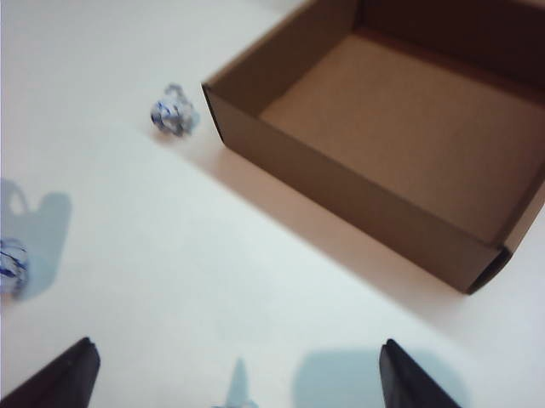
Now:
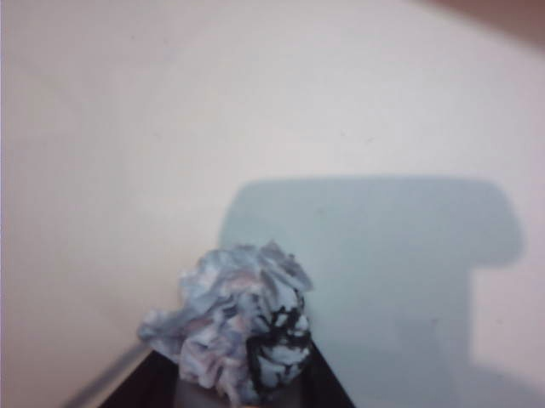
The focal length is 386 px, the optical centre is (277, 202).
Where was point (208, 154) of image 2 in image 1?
[227, 340]
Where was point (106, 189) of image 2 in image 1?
[166, 353]
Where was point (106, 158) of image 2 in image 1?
[170, 334]
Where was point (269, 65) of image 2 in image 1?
[267, 294]
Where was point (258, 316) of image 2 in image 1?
out of view
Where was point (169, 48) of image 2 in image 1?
[215, 276]
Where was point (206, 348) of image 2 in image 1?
out of view
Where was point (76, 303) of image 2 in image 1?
out of view
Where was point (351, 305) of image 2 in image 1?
out of view
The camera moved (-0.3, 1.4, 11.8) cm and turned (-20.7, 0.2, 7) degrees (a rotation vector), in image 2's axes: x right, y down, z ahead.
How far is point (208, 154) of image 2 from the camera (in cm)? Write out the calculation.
Same point in image 1: (227, 340)
Lens distortion: small
Corrected for the turn = (227, 340) rotated by (20.7, -0.2, -7) degrees = (237, 200)
Parallax in y = 200 - 154 = 46 px
Pixels from centre = 200 - 202 = -2 px
Depth = (focal length · move down - pixels from centre · move ahead) / parallax = (386 · 1.4 - (-2) · 11.8) / 46 = (540.4 - (-23.6)) / 46 = 564 / 46 = 12.3 cm
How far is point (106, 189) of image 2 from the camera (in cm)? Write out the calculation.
Same point in image 1: (166, 353)
Lens distortion: small
Corrected for the turn = (166, 353) rotated by (20.7, -0.2, -7) degrees = (182, 218)
Parallax in x = 182 - 106 = 76 px
Pixels from centre = 182 - 277 = -95 px
Depth = (focal length · move right - pixels from centre · move ahead) / parallax = (386 · (-0.3) - (-95) · 11.8) / 76 = (-115.8 - (-1121)) / 76 = 1005.2 / 76 = 13.2 cm
